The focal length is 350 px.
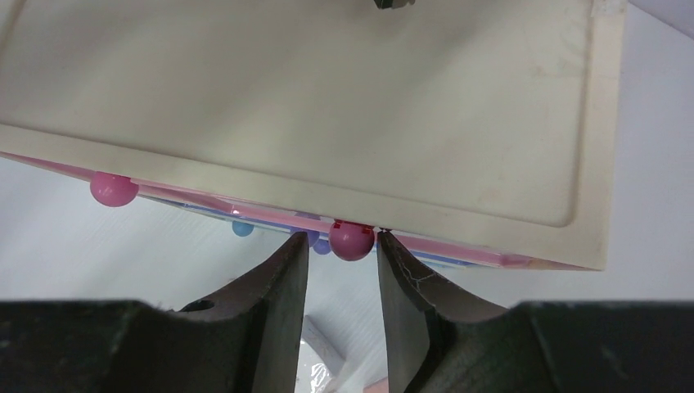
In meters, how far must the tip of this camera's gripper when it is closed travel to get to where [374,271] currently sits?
0.20

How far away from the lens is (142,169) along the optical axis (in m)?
0.12

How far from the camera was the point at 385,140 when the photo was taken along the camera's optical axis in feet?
0.37

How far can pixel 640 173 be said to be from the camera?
0.33 m

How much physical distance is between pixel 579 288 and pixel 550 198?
26.9cm

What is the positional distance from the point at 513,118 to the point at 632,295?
30.1 cm

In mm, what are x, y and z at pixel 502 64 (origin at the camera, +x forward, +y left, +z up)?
(116, -52, 44)

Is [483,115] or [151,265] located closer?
[483,115]

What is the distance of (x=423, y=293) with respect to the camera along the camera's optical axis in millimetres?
82

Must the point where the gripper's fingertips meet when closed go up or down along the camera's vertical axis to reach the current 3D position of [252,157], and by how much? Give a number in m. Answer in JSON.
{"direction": "up", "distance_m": 0.030}

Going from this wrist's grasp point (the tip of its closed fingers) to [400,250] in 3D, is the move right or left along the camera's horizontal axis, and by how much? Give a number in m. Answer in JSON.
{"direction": "right", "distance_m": 0.020}

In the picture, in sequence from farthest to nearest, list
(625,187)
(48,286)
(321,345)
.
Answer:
(48,286), (625,187), (321,345)

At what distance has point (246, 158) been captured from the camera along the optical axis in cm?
11.4

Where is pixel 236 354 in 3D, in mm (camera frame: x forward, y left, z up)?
(55, 17, -24)

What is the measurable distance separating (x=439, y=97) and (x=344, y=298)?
0.842 feet

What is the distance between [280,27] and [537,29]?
86 millimetres

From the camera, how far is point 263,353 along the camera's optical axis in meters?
0.07

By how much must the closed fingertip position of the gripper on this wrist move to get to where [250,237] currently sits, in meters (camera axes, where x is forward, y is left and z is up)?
(0.208, 0.094, -0.024)

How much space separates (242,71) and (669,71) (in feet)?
1.40

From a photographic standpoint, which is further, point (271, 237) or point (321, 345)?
point (271, 237)

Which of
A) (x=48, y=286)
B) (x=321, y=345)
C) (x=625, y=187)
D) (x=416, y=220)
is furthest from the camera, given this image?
(x=48, y=286)

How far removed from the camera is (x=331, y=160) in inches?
4.37

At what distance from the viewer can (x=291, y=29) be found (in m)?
0.12

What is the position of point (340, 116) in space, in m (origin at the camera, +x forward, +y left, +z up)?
(0.113, 0.002, 0.026)

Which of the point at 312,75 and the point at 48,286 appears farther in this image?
the point at 48,286

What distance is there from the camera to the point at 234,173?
0.11m

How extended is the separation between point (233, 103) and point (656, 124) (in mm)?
402
